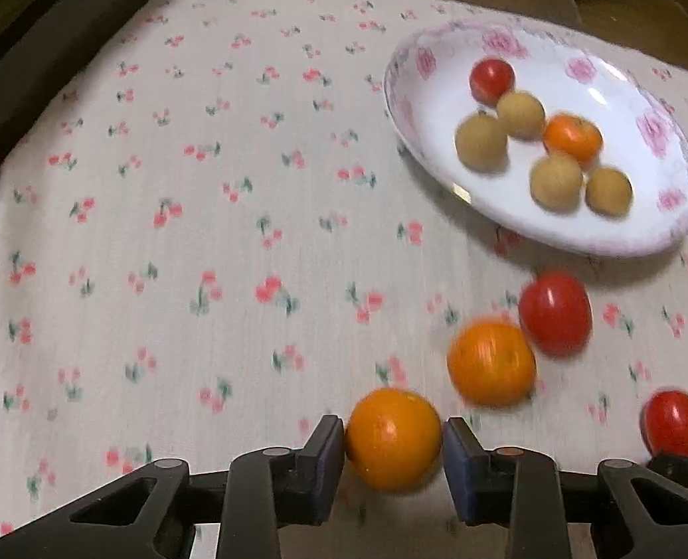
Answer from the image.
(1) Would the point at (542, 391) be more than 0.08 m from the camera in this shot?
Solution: yes
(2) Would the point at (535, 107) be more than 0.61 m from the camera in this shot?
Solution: no
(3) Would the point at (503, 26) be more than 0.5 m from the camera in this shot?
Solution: no
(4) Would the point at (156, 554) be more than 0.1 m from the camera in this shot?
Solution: no
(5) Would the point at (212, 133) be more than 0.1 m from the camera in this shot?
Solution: yes
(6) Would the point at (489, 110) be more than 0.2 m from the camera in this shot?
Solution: yes
